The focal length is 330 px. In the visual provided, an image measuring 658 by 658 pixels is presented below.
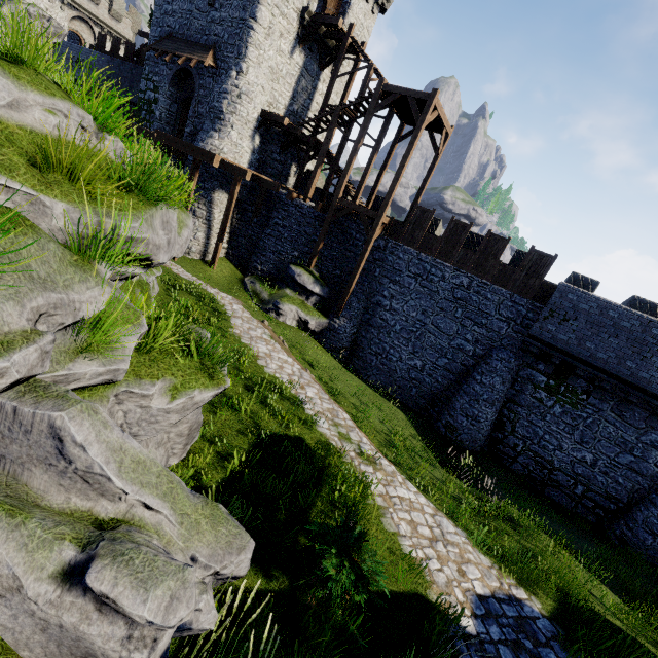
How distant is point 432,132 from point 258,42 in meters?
10.8

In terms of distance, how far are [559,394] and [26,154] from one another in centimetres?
1870

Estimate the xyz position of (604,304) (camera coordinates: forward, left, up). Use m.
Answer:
(13.61, -11.38, 1.00)

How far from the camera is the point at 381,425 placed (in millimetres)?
13344

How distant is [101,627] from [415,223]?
18.2 m

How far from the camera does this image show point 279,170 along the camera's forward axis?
2317 cm

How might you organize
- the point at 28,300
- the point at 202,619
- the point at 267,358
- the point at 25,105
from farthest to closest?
the point at 267,358, the point at 25,105, the point at 202,619, the point at 28,300

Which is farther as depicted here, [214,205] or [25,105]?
[214,205]

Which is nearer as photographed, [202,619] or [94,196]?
[202,619]

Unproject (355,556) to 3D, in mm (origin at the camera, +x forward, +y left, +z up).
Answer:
(5484, -437, -3796)

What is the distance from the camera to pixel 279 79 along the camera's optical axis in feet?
65.8

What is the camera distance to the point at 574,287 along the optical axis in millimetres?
14062

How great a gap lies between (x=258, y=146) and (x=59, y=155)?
19211 millimetres

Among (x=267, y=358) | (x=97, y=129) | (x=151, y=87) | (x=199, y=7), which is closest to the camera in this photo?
(x=97, y=129)

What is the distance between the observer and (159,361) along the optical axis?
5.02m

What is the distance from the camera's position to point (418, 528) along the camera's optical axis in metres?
7.35

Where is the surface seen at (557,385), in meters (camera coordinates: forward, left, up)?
(15.06, -10.47, -2.57)

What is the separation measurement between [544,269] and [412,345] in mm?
7119

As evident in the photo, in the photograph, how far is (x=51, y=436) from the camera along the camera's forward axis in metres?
2.69

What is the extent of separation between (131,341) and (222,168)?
17.5 metres

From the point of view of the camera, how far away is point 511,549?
7.88 meters

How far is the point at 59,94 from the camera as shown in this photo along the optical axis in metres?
4.47

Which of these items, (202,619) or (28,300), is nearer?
(28,300)
